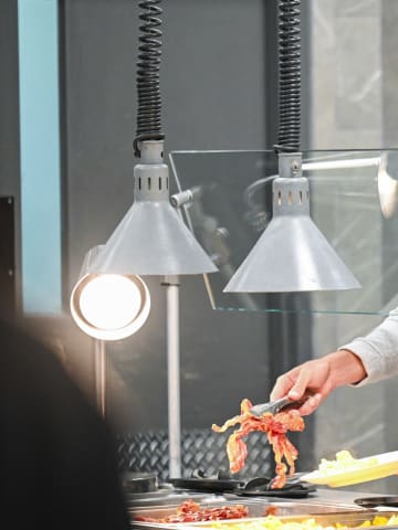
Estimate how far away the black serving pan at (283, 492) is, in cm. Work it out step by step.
Endpoints: (235, 490), (316, 490)
Physical size ≈ 17.2 cm
Apparent size = 316 − 235 = 81 px
Focal length ≈ 2920 px
Distance = focal length × physical size / apparent size = 2920 × 17.2 / 81 = 620.0 cm
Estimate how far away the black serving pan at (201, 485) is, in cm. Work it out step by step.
Endpoints: (169, 481), (241, 484)
Physical size ≈ 15.9 cm
Apparent size = √((241 − 169)² + (484 − 481)²) = 72 px
Distance = focal length × physical size / apparent size = 2920 × 15.9 / 72 = 644.8 cm
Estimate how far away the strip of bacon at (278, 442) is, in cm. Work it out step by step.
Endpoints: (211, 428), (304, 428)
Physical size ≈ 19.1 cm
Apparent size = 304 − 211 = 93 px
Distance = focal length × physical size / apparent size = 2920 × 19.1 / 93 = 599.7 cm
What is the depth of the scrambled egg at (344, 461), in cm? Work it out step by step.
Endpoints: (317, 467), (372, 456)
Physical size ≈ 10.8 cm
Apparent size = √((372 − 317)² + (467 − 456)²) = 56 px
Distance = focal length × physical size / apparent size = 2920 × 10.8 / 56 = 563.1 cm
